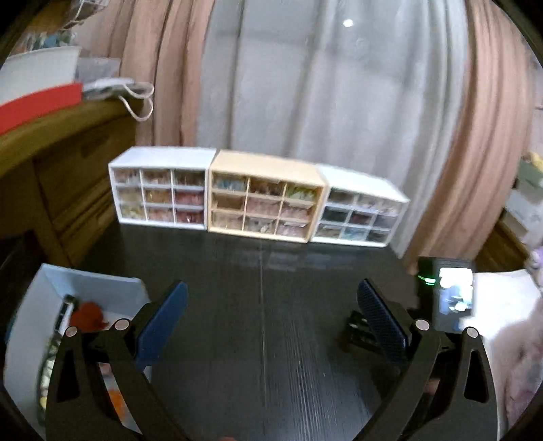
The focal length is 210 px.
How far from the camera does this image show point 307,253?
1.139 feet

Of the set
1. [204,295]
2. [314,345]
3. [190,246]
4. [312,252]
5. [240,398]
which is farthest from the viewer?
[312,252]

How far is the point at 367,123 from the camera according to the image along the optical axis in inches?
28.81

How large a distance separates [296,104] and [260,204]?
0.566 metres

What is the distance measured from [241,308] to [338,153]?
2.509 ft

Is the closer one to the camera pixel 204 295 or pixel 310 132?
pixel 204 295

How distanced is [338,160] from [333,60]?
43.0cm

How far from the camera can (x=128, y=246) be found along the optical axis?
27.9 centimetres

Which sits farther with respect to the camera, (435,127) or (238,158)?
(435,127)

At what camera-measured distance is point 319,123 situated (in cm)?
73.5

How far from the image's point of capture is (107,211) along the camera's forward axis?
0.425 m

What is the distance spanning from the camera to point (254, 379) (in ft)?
0.551

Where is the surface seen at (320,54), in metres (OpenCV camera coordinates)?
(0.184, -0.617, 0.570)

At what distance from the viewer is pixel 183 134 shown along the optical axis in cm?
65.2

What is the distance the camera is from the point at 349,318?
24.6cm

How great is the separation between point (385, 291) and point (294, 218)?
201 millimetres

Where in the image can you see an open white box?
[37,305]

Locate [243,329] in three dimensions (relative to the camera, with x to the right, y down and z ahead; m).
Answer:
(-0.030, 0.123, 0.216)
